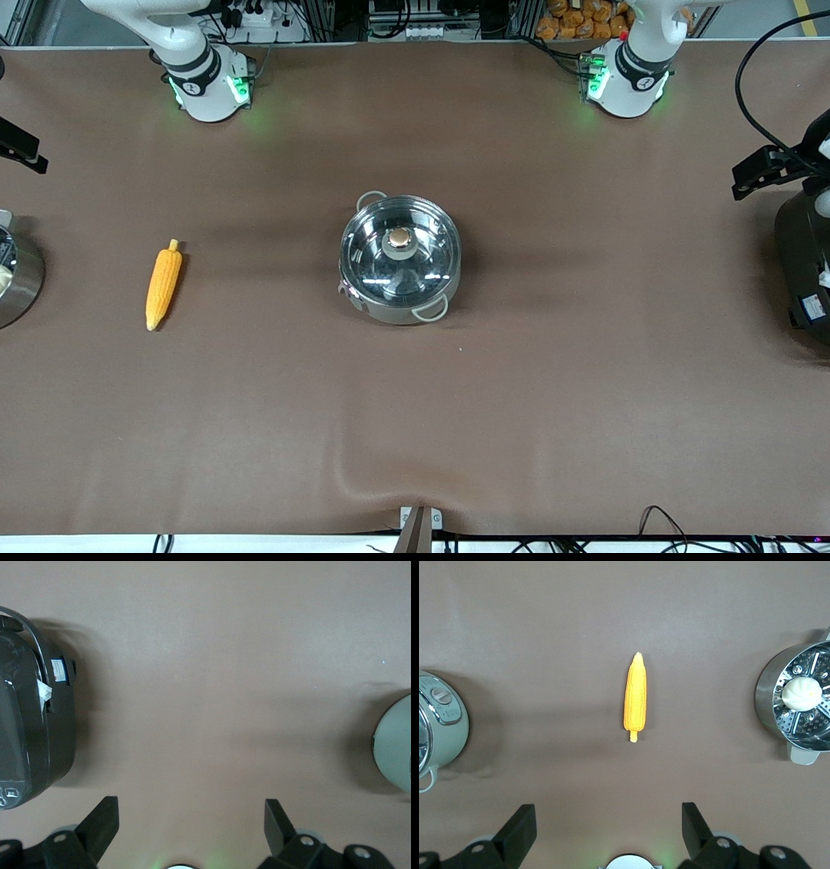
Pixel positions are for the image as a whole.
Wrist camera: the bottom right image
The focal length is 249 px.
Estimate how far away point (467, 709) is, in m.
0.61
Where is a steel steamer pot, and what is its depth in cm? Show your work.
Location: (769, 698)
Edges: (792, 646), (792, 761)
Apparent span = 761 - 646 = 115 px
Real span ≈ 25.5 cm
Distance = focal length · real span / apparent span = 249 · 25.5 / 115 = 55.2 cm
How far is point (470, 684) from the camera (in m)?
0.60
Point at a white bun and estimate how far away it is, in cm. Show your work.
Location: (802, 692)
Edges: (801, 676), (801, 711)
Apparent span = 711 - 676 = 35 px
Real span ≈ 7.8 cm
Distance = focal length · real span / apparent span = 249 · 7.8 / 35 = 55.5 cm
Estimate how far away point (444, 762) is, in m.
0.56
